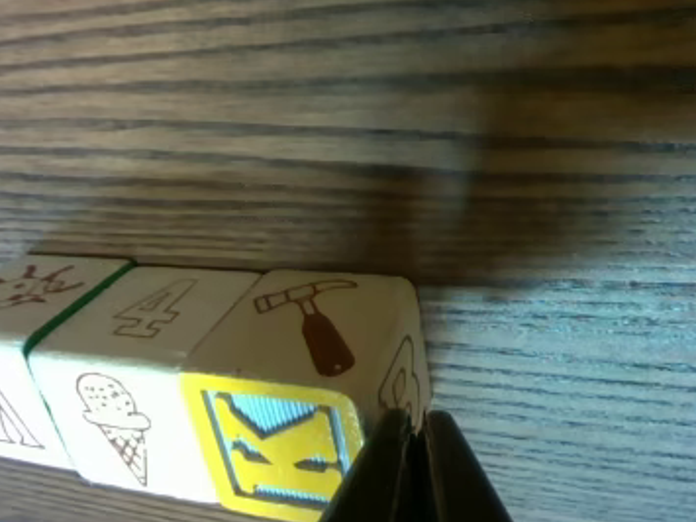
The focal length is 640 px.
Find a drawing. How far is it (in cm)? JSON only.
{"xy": [112, 413], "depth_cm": 10.3}
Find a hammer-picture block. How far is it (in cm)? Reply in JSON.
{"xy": [308, 362], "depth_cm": 9.4}
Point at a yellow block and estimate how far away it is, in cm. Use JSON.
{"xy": [277, 430], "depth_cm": 9.4}
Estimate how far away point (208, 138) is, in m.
0.112
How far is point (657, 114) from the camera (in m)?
0.089
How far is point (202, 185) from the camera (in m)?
0.117
